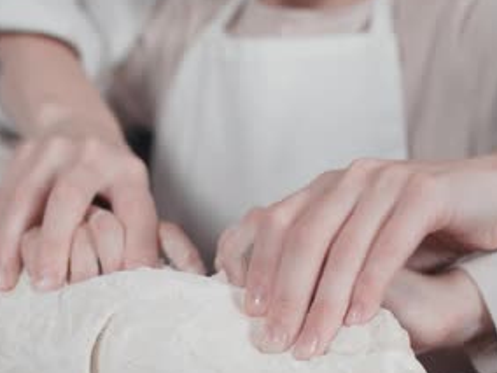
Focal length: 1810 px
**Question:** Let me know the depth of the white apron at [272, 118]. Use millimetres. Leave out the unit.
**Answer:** 1574

